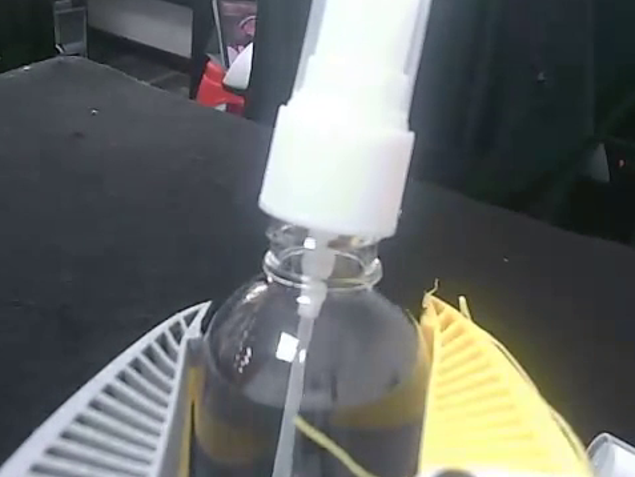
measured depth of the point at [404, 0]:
9.5 centimetres
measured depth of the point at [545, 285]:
42.0 centimetres
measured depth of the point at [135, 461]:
8.7 centimetres
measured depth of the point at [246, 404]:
10.1 centimetres
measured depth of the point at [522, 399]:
9.6 centimetres
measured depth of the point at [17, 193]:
40.3 centimetres
